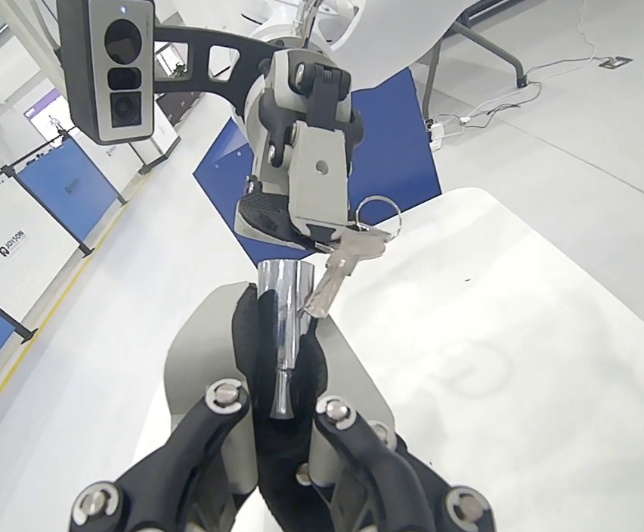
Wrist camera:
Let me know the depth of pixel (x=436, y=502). Approx. 0.071 meters.
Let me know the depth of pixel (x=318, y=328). Approx. 0.112 meters.
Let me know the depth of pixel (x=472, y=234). Approx. 0.556 meters.
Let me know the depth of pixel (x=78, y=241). Approx. 4.080 meters.
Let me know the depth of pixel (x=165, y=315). Approx. 2.095 meters.
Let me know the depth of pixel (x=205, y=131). Approx. 5.769 meters.
